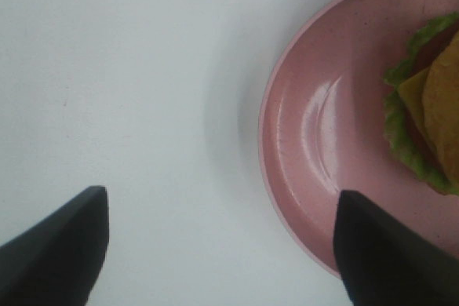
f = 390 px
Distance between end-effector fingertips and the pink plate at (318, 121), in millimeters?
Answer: 157 millimeters
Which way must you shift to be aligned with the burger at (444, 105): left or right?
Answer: right
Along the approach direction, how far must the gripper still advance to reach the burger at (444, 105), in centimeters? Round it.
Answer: 8 centimeters
